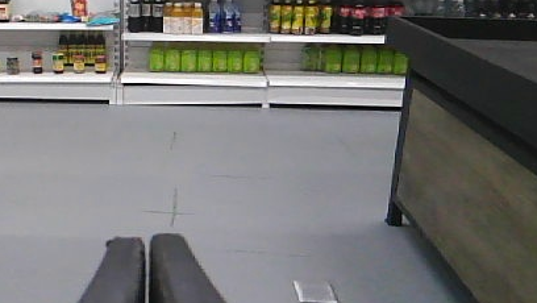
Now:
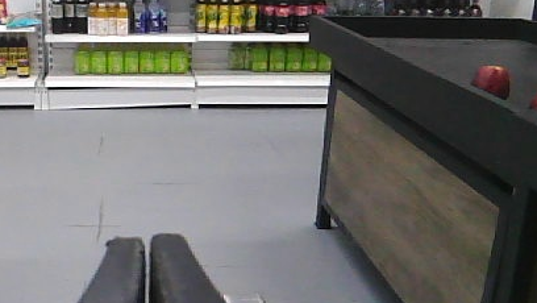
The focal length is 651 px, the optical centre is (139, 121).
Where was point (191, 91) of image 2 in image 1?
[263, 90]
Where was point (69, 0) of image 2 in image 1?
[146, 0]
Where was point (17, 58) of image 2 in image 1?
[95, 55]
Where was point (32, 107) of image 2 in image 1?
[107, 102]
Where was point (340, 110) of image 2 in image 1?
[415, 108]
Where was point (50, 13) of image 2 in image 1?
[128, 12]
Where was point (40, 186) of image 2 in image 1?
[117, 174]
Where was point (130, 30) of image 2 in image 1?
[205, 30]
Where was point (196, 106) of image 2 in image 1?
[267, 105]
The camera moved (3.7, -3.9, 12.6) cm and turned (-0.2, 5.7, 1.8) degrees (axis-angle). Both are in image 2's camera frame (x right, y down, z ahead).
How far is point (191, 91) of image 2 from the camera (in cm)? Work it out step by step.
In image 1: (263, 90)
Lens distortion: small
Corrected for the turn = (263, 90) rotated by (0.2, -5.7, -1.8) degrees = (196, 85)
Shift in y = 85 - 91 = -6 px, too small to triangulate
Estimated depth ~ 383.2 cm
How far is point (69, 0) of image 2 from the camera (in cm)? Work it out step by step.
In image 1: (146, 0)
Lens distortion: small
Corrected for the turn = (146, 0) rotated by (0.2, -5.7, -1.8) degrees = (77, -2)
Shift in x = 77 - 69 = 8 px, too small to triangulate
Estimated depth ~ 384.8 cm
